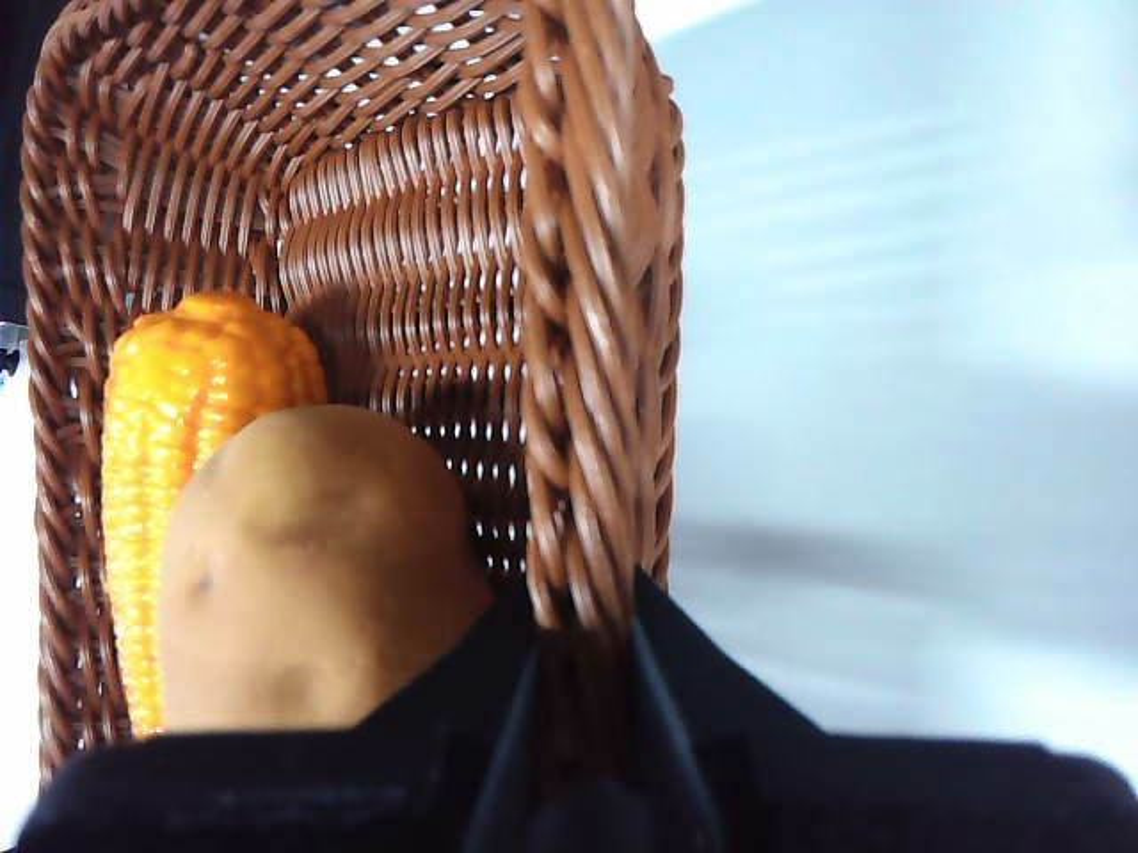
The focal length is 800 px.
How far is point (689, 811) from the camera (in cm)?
8.2
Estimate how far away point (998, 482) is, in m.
0.215
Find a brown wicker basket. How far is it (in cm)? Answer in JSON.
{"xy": [440, 182], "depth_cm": 20.5}
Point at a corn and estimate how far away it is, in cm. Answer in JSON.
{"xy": [200, 368], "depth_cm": 18.9}
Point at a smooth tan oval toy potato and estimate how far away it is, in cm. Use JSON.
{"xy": [322, 576], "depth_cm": 14.2}
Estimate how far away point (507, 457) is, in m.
0.191
